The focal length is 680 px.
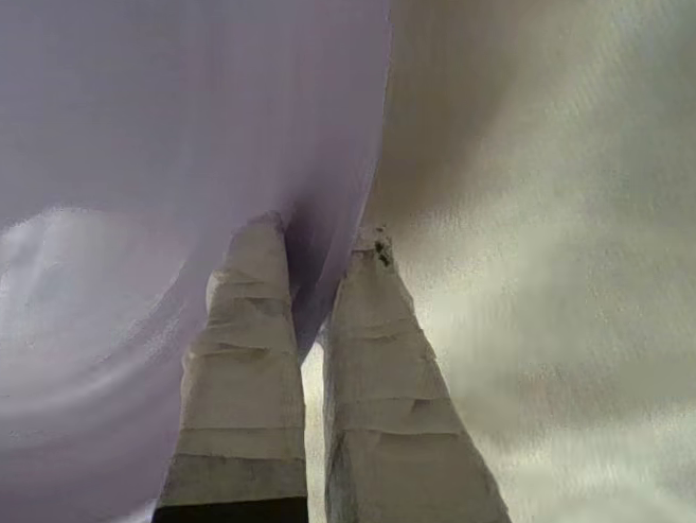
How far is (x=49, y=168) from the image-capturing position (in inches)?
7.06

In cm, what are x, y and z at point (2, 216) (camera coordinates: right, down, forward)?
(-9.5, -1.2, 17.7)

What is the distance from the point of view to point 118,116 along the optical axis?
0.17 meters

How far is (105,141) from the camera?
17.7cm

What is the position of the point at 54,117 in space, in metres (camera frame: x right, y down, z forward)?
(-0.079, -0.039, 0.176)

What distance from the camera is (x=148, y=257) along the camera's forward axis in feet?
0.58

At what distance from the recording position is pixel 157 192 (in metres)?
0.18

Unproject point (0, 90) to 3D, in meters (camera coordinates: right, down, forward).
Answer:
(-0.094, -0.046, 0.173)

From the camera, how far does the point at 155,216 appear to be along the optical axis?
177 millimetres

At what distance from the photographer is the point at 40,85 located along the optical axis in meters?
0.17

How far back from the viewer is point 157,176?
17.6 cm

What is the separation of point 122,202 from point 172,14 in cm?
5.1

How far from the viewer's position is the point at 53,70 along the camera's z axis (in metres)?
0.17
